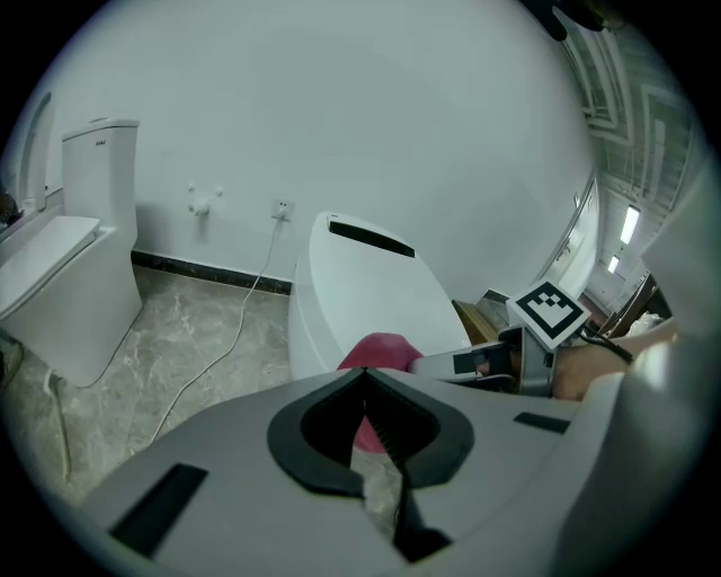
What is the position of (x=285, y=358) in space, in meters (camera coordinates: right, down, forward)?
(-0.294, 0.282, 0.611)

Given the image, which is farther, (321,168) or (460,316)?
(460,316)

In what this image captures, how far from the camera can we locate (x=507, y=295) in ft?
4.722

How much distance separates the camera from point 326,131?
495 millimetres

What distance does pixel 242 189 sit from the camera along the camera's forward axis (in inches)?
21.60

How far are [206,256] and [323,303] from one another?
0.829m

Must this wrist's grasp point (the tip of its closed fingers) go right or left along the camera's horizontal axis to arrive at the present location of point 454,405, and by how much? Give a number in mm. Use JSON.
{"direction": "right", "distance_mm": 33}

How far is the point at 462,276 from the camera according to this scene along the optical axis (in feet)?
3.630

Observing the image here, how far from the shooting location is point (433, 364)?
0.540 ft

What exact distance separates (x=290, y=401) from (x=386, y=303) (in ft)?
0.905

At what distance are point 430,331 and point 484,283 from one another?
1.259 m

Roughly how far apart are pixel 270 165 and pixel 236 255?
0.441m

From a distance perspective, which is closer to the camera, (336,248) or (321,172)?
(336,248)

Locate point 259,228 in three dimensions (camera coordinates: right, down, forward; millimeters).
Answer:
(-440, -261, 659)

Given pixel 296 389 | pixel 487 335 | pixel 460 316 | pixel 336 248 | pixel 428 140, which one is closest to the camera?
pixel 296 389

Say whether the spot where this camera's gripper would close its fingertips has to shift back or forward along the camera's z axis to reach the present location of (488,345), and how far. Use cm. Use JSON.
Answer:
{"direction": "forward", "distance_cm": 2.7}

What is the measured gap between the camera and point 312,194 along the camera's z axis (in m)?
0.630

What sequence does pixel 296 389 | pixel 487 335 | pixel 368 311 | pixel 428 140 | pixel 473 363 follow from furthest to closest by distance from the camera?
pixel 487 335 → pixel 428 140 → pixel 368 311 → pixel 473 363 → pixel 296 389

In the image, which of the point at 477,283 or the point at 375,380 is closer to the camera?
the point at 375,380

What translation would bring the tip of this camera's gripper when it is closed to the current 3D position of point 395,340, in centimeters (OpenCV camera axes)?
(3.6, 1.3, 9.2)

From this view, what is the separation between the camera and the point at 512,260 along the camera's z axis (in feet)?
3.753

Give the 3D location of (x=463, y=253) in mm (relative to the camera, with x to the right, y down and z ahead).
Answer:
(661, -222, 977)

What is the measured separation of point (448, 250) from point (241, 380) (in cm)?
118.9

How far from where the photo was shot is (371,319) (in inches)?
11.02

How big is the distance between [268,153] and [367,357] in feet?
2.478

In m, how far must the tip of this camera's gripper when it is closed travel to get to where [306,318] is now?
0.182

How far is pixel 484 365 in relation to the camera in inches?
5.28
